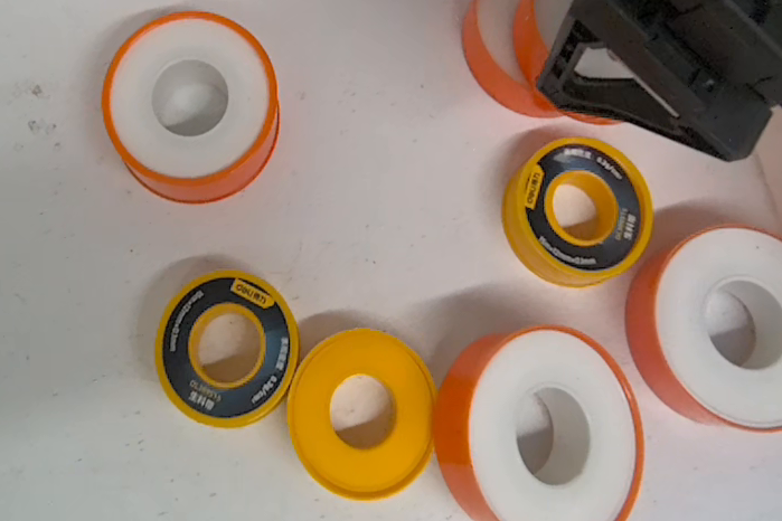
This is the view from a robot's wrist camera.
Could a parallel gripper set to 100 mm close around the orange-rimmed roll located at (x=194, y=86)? yes
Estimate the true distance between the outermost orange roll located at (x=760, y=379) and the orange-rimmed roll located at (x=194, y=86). Roughly 243 mm.
